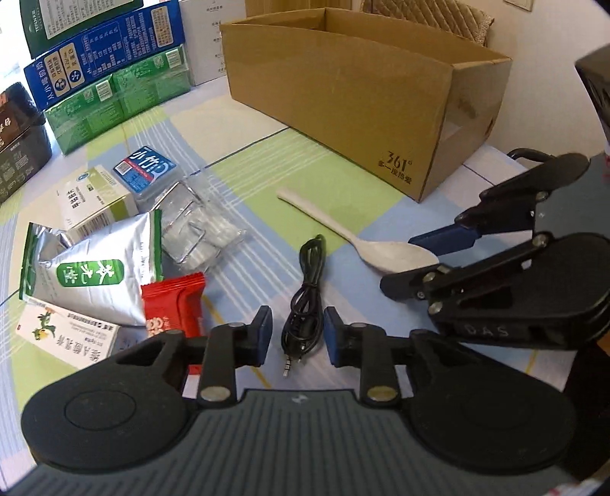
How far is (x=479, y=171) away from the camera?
10.75 inches

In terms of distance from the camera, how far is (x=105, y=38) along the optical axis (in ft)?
0.907

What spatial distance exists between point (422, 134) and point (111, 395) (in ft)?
0.774

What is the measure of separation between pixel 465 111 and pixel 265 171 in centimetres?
20.0

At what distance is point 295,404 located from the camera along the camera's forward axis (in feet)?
0.189

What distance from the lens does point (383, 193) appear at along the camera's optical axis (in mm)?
254

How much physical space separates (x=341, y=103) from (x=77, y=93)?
0.411 meters

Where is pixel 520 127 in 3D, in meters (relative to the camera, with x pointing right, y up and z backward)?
(0.635, 0.332, -0.579)

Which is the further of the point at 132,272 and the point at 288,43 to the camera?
the point at 288,43

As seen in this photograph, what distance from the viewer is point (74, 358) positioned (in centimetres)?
13.3

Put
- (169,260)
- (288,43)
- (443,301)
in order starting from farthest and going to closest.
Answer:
(288,43), (169,260), (443,301)

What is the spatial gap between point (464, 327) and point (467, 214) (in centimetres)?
9.0

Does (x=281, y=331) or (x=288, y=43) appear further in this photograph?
(x=288, y=43)

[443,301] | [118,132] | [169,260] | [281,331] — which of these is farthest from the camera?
[118,132]

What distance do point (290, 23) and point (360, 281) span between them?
42.1cm

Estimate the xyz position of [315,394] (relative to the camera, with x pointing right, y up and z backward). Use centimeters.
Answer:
(0.4, -3.6, -6.0)

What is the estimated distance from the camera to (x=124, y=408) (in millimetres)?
47

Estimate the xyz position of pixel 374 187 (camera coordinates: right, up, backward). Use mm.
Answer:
(71, 53, -259)

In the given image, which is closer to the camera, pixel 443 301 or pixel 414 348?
pixel 414 348

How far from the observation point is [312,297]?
0.557ft

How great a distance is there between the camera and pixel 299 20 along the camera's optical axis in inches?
14.43

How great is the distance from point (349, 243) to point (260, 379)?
4.70 inches

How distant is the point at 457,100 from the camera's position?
171mm
